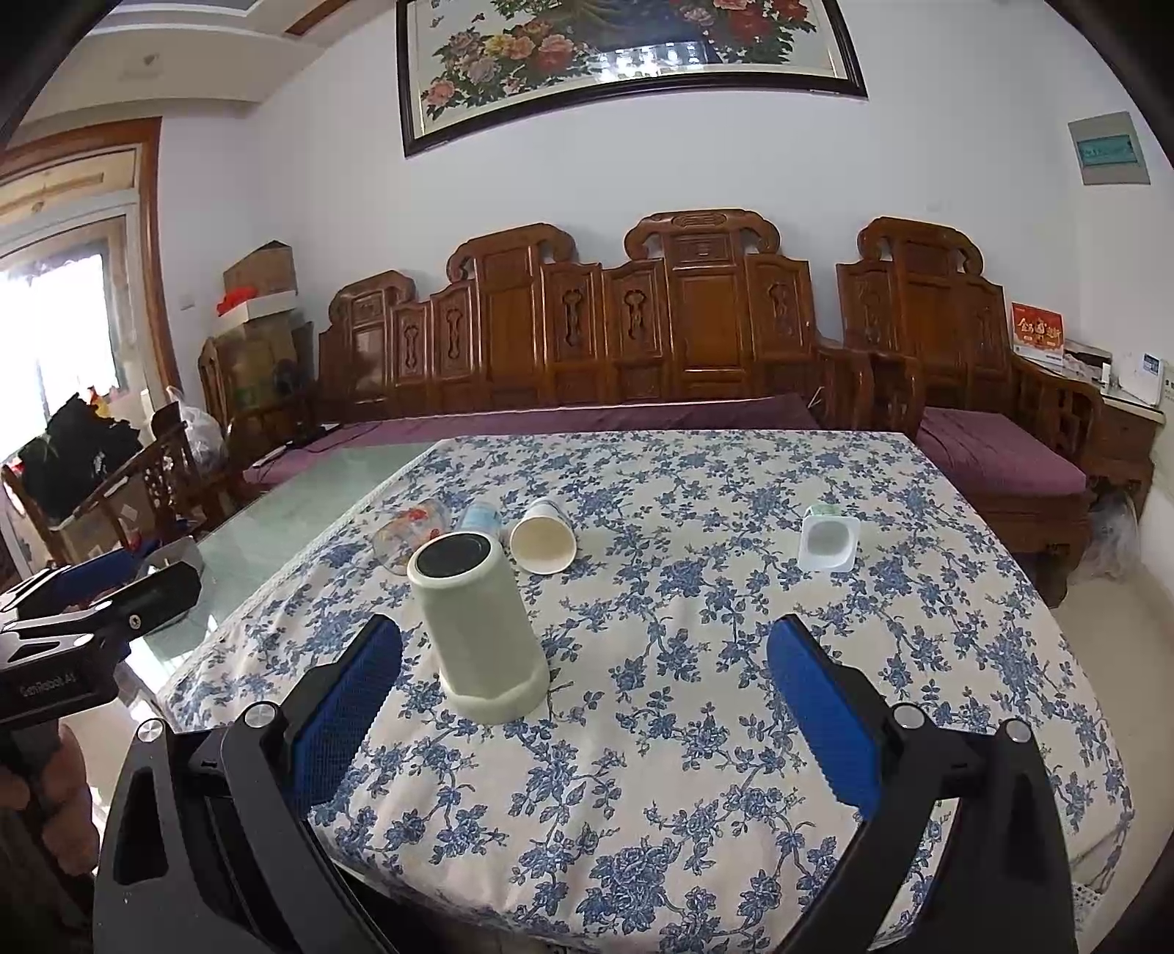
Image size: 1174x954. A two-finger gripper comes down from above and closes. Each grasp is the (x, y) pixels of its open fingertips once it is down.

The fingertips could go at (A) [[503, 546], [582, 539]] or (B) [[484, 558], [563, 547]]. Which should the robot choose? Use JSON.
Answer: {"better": "A", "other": "misses"}

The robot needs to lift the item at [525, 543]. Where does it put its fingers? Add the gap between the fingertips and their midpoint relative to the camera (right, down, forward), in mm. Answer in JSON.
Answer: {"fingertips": [[506, 542], [581, 539]], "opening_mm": 84, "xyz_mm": [-45, 50, 488]}

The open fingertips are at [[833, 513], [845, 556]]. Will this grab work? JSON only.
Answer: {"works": true}

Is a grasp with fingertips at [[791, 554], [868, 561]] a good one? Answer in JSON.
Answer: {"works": false, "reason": "misses"}

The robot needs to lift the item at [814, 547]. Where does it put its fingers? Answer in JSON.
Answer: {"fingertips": [[791, 540], [865, 547]]}

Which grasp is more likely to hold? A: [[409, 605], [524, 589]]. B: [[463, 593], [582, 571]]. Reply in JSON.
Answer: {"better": "A", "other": "finger_hits_object"}

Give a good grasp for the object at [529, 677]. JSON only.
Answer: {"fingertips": [[407, 615], [527, 577]]}

